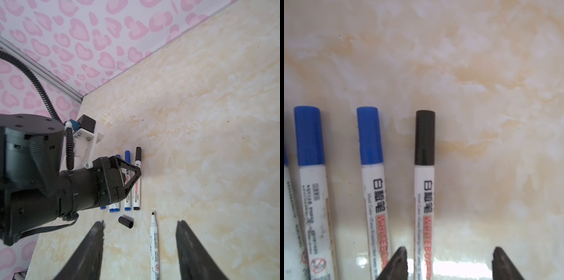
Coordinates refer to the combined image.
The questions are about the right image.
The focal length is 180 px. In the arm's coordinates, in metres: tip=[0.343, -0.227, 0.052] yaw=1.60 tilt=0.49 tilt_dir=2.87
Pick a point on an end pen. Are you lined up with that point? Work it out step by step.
End pen: at (423, 205)
Spot straight below the gripper: (438, 226)
Offset right in the picture ~ -0.010 m
Offset up in the picture ~ 0.018 m
Picture right, in the arm's axes = (cos(yaw), sin(yaw)) = (cos(1.60), sin(1.60)) = (-0.029, 1.000)
Picture up, in the arm's axes = (-sin(yaw), cos(yaw)) = (-1.000, -0.029)
Move = offset right * picture right + offset up * picture up = -0.010 * (-0.029, 1.000) + 0.018 * (-1.000, -0.029) = (-0.018, -0.011) m
Target = tip + move = (0.343, -0.227) + (-0.018, -0.011) = (0.325, -0.238) m
Length of the move = sqrt((-0.018)**2 + (-0.011)**2) = 0.021 m
Lined up (within 0.02 m)? 0.021 >= 0.02, so no
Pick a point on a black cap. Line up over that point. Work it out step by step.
Black cap: at (425, 137)
Spot straight below the gripper: (438, 226)
Offset right in the picture ~ -0.009 m
Offset up in the picture ~ 0.060 m
Picture right, in the arm's axes = (cos(yaw), sin(yaw)) = (cos(1.60), sin(1.60)) = (-0.029, 1.000)
Picture up, in the arm's axes = (-sin(yaw), cos(yaw)) = (-1.000, -0.029)
Move = offset right * picture right + offset up * picture up = -0.009 * (-0.029, 1.000) + 0.060 * (-1.000, -0.029) = (-0.060, -0.011) m
Target = tip + move = (0.343, -0.227) + (-0.060, -0.011) = (0.283, -0.238) m
Length of the move = sqrt((-0.060)**2 + (-0.011)**2) = 0.061 m
Lined up to begin with (within 0.02 m)? 0.061 >= 0.02, so no
